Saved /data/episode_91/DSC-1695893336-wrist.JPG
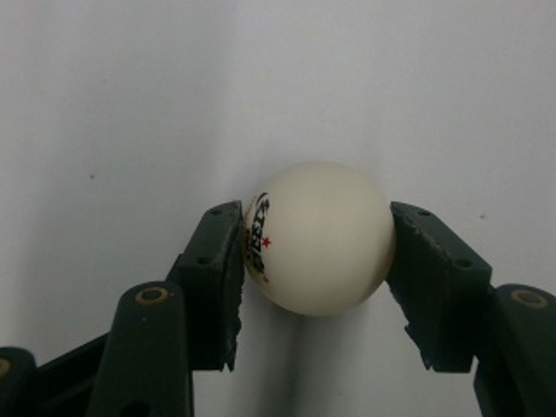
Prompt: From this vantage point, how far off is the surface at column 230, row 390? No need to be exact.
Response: 122mm.

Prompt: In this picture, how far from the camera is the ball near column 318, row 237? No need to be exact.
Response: 75mm.

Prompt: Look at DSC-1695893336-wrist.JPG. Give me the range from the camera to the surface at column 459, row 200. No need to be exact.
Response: 122mm.

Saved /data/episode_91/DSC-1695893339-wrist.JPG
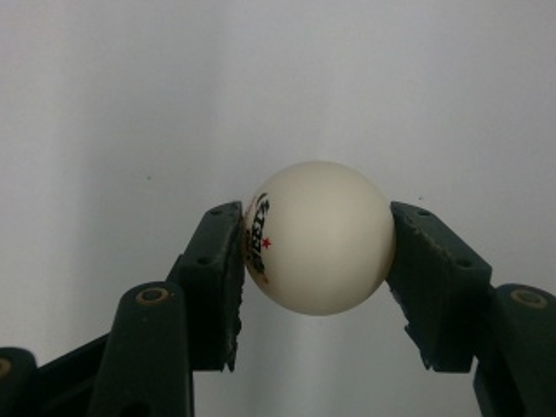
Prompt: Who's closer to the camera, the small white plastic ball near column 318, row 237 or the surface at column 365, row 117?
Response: The small white plastic ball near column 318, row 237.

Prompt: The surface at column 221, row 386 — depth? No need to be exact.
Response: 182mm.

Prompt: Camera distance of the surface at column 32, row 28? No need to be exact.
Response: 187mm.

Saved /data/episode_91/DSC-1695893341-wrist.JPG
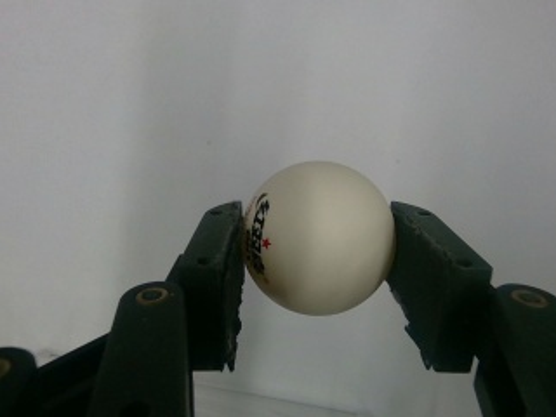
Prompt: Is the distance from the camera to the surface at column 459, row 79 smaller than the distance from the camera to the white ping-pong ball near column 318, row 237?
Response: No.

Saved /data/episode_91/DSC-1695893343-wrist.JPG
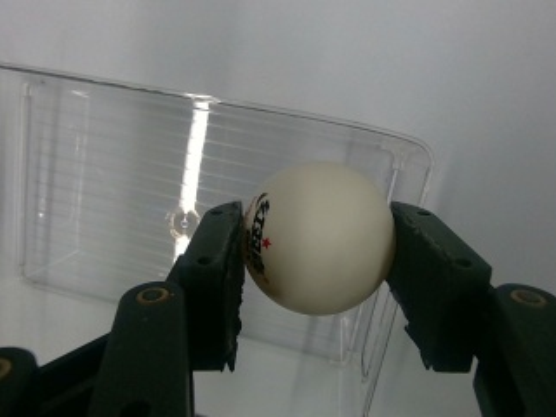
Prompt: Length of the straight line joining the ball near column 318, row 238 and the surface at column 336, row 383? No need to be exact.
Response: 221mm.

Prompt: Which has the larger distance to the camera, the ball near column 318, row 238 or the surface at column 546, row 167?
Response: The surface at column 546, row 167.

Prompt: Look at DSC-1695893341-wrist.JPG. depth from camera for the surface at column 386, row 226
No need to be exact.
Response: 83mm.

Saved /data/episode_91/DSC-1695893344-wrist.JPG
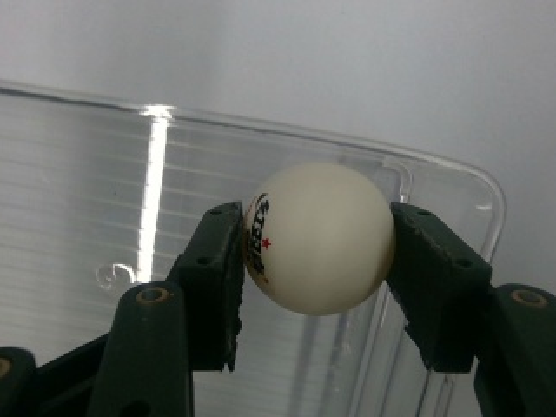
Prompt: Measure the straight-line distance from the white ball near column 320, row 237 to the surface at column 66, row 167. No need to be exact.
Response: 146mm.

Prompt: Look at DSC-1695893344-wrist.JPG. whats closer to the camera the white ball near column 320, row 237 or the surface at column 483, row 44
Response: The white ball near column 320, row 237.

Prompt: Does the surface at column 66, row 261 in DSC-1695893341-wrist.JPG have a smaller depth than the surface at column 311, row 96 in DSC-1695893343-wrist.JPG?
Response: No.

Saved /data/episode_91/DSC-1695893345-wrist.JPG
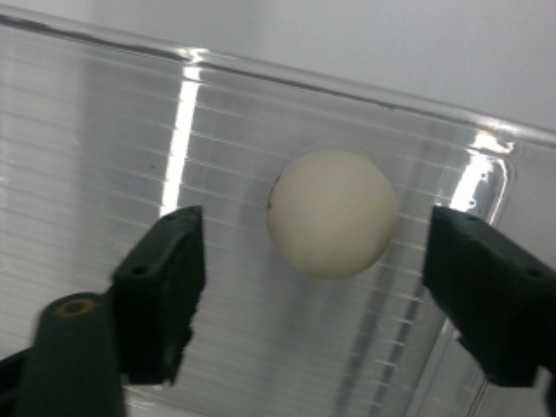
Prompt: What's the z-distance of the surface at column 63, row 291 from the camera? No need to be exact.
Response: 172mm.

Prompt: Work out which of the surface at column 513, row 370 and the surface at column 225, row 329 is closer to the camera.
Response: The surface at column 513, row 370.

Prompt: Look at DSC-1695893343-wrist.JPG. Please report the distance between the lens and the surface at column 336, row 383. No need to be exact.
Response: 261mm.

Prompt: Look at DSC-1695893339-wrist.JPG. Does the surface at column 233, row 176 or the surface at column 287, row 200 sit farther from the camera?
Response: The surface at column 233, row 176.

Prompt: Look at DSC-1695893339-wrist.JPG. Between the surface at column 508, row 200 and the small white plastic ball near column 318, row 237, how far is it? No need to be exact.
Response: 136mm.

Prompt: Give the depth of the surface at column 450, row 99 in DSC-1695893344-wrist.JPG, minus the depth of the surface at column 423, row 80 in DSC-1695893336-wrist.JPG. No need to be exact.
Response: 32mm.

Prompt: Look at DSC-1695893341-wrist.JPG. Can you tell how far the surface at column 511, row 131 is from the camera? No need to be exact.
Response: 231mm.

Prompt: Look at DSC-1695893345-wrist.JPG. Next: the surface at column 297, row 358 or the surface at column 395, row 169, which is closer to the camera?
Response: The surface at column 395, row 169.

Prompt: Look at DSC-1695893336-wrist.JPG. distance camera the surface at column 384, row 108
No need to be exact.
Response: 123mm.

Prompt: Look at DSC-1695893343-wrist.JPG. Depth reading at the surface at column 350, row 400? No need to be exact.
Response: 263mm.

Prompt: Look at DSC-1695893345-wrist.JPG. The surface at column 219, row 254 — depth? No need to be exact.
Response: 156mm.

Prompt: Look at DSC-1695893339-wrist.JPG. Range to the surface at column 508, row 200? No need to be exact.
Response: 169mm.

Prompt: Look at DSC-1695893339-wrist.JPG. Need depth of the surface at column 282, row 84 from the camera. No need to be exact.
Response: 176mm.

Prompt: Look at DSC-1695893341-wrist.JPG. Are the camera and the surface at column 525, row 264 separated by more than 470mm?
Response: No.

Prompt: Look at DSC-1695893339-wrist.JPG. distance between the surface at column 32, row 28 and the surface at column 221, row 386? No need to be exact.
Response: 200mm.

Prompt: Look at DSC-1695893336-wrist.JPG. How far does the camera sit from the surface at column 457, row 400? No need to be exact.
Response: 121mm.

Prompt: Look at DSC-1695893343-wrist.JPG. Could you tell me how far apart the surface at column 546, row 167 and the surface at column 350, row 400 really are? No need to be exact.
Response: 196mm.

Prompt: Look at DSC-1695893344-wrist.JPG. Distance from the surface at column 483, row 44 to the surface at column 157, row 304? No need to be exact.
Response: 158mm.

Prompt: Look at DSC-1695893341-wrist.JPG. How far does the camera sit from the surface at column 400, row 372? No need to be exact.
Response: 246mm.

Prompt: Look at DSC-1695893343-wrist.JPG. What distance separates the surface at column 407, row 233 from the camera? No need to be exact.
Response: 81mm.

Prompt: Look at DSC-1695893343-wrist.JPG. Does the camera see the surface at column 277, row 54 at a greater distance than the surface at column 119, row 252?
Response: No.

